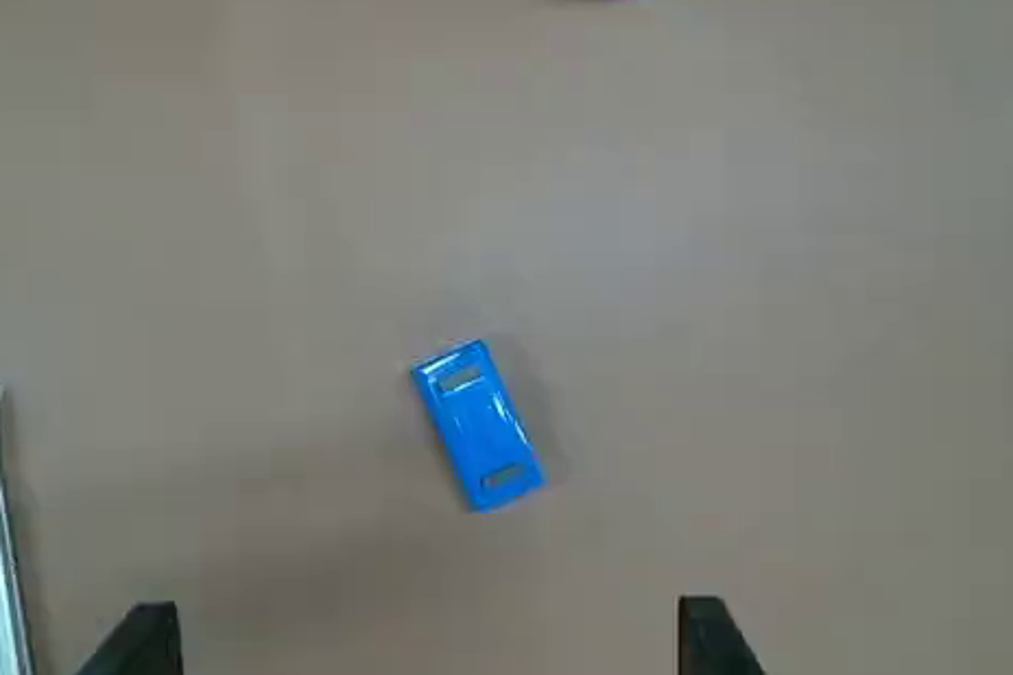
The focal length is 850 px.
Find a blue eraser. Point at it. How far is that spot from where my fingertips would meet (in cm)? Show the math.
Where the fingertips would meet: pixel (436, 604), depth ≈ 15.6 cm
Blue eraser: pixel (463, 392), depth ≈ 56.4 cm
Forward = object depth - fingertip depth = 56.4 - 15.6 = 40.8 cm
Right of the fingertips ≈ -0.4 cm
Down from the fingertips ≈ 0.2 cm
Total distance = √(forward² + right² + down²) = √(40.8² + (-0.4)² + 0.2²) = 40.8 cm
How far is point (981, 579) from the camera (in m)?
0.599
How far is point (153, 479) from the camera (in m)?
0.594
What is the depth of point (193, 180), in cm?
59.9
